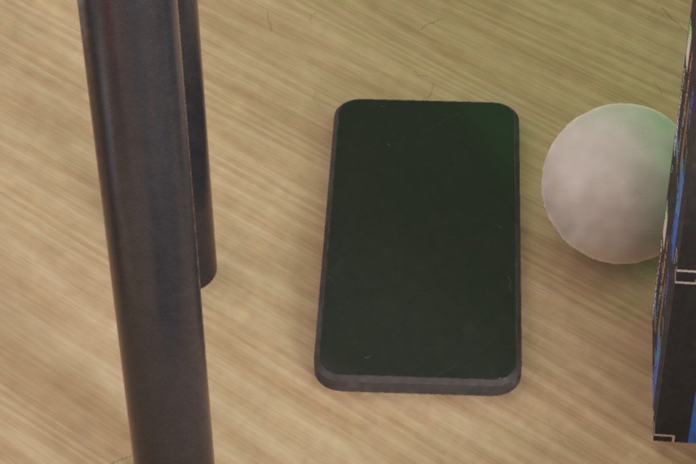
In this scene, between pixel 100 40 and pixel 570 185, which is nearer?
pixel 100 40

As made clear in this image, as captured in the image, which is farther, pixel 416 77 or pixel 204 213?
pixel 416 77

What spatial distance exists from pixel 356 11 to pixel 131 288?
31.3 centimetres

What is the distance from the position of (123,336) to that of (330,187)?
0.197m

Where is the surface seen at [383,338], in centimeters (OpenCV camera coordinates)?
(1.2, 3.7, 73.3)

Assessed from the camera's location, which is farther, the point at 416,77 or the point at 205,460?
the point at 416,77

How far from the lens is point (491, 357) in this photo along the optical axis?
72.6cm

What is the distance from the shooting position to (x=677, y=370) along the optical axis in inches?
26.93

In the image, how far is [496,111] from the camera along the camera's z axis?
2.682 ft

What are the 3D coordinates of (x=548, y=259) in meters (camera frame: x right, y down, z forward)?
(0.072, 0.010, 0.771)

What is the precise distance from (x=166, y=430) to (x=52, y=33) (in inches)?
11.21

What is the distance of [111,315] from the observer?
2.471 ft

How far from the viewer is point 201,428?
63.5 centimetres

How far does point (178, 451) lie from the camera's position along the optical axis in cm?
63.5

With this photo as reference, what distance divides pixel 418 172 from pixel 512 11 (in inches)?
4.49

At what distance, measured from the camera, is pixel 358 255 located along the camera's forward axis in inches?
29.99

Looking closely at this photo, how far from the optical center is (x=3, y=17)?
0.875 meters
